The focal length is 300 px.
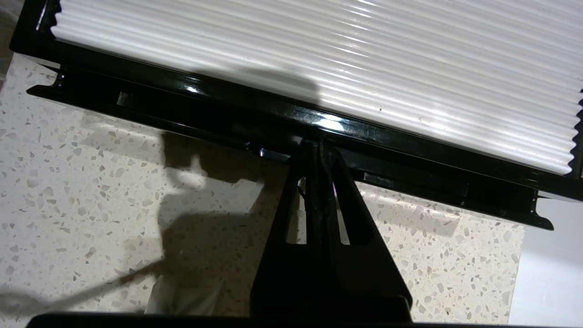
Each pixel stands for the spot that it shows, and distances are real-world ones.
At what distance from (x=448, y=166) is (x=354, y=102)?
1.70 inches

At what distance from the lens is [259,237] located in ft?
0.528

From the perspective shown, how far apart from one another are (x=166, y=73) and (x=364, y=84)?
0.219 ft

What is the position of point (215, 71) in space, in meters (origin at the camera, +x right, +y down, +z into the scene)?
(-0.025, -0.032, 0.099)

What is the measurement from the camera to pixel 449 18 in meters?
0.105

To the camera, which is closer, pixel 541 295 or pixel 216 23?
pixel 216 23

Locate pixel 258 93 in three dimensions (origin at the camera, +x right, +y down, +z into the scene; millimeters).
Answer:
(-11, -25, 100)

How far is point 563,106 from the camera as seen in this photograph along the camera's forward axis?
11.0 cm

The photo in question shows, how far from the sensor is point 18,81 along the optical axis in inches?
6.10

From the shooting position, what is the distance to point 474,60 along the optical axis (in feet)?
0.352

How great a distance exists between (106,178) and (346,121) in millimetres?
129

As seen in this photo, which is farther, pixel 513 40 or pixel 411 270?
pixel 411 270

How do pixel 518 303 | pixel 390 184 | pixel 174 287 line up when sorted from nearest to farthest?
pixel 390 184 < pixel 174 287 < pixel 518 303

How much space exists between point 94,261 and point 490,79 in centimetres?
19.8

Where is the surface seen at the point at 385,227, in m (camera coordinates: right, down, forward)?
(0.054, 0.035, 0.168)

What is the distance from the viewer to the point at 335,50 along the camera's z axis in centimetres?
10.2

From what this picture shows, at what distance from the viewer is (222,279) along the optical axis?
157 mm

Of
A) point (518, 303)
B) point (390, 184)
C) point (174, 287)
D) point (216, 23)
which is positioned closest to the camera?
point (216, 23)

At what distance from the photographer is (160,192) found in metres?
0.157

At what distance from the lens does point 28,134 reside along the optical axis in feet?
0.501

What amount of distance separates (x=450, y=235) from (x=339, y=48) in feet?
0.433

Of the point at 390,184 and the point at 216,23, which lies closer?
the point at 216,23
